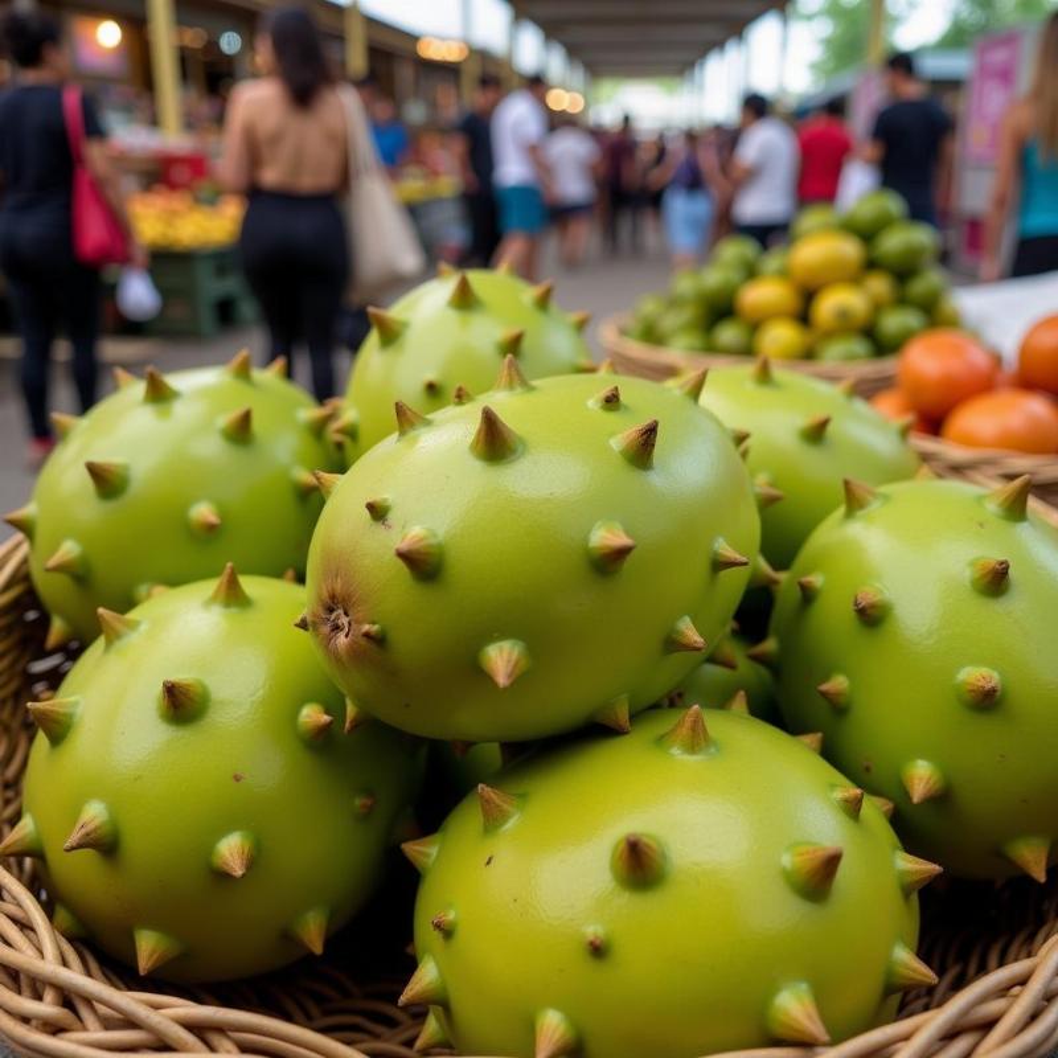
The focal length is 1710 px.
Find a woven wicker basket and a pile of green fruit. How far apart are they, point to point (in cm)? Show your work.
Woven wicker basket: pixel (687, 360), depth ≈ 163.6 cm
Pile of green fruit: pixel (810, 288), depth ≈ 178.0 cm
Difference across the image ≈ 16.7 cm
Depth difference = 178.0 - 163.6 = 14.4 cm
Straight-line distance = √(difference across the image² + depth difference²) = √(16.7² + 14.4²) = 22.1 cm
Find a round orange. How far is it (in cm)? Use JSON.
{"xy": [944, 370], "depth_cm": 143.8}
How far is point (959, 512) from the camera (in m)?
1.008
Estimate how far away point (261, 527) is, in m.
1.087
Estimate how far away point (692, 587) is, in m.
0.948
